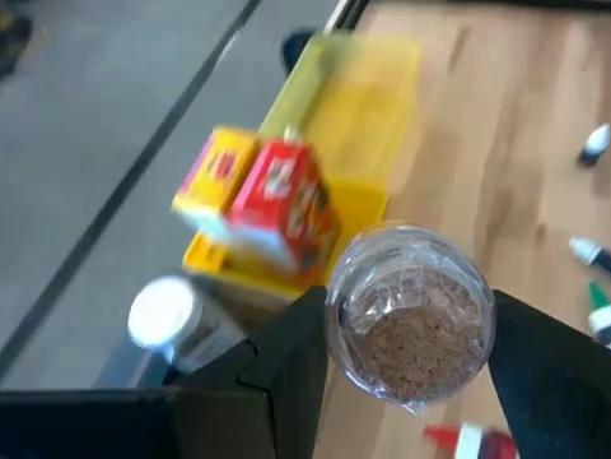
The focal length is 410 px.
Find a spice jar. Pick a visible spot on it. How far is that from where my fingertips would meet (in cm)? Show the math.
Where the fingertips would meet: pixel (407, 305), depth ~ 11.0 cm
Spice jar: pixel (406, 316), depth ~ 8.4 cm
Ahead = object depth - fingertip depth = 8.4 - 11.0 = -2.6 cm
Right of the fingertips ~ -0.2 cm
Down from the fingertips ~ -0.2 cm
Distance = sqrt(ahead**2 + right**2 + down**2) = sqrt((-2.6)**2 + (-0.2)**2 + (-0.2)**2) = 2.6 cm
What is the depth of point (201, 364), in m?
0.30
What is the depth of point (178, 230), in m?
1.50
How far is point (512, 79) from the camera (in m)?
0.48
